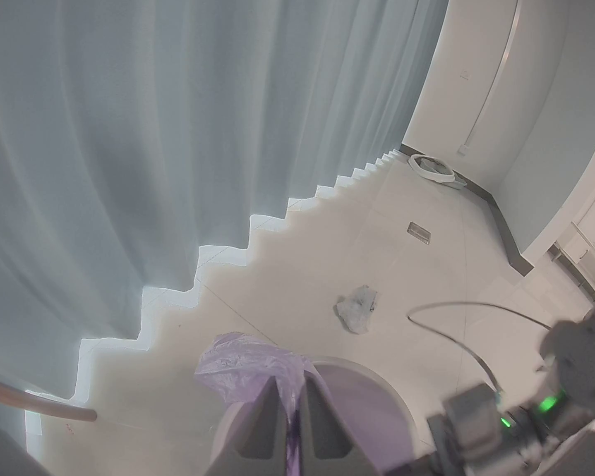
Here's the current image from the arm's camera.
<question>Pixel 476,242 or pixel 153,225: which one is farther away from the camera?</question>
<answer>Pixel 476,242</answer>
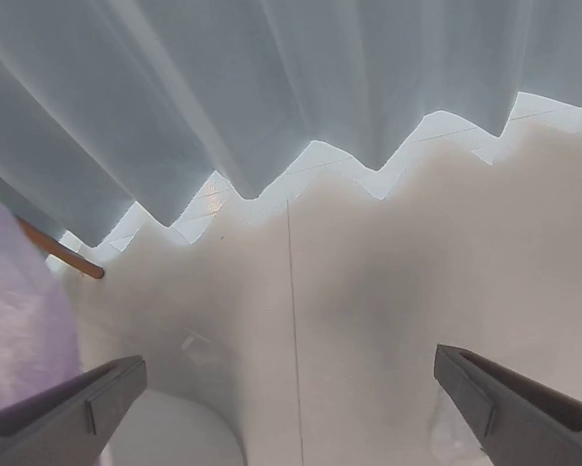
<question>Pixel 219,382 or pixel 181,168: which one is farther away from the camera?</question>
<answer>Pixel 181,168</answer>
